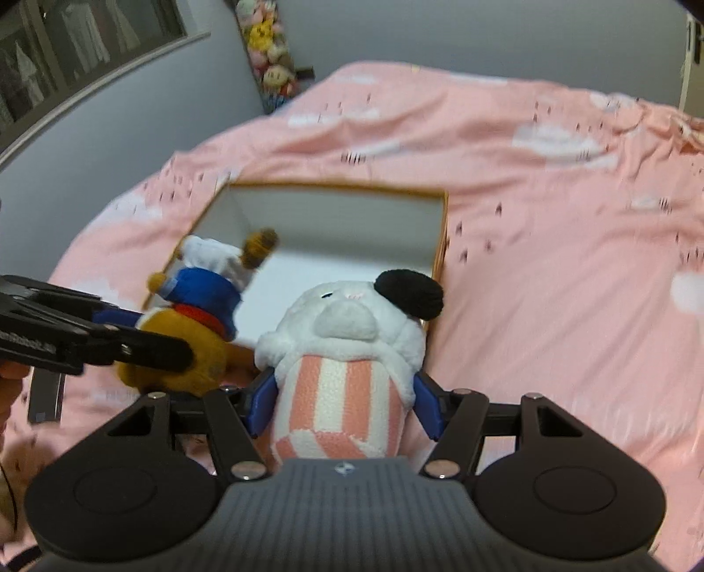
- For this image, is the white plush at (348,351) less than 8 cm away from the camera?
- no
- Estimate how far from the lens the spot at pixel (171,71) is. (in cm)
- 125.2 cm
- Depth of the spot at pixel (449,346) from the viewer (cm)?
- 30.5 cm
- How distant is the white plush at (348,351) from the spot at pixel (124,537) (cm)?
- 9.3 cm
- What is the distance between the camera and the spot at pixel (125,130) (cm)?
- 116.0 cm
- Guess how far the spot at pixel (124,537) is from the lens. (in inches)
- 1.3 in
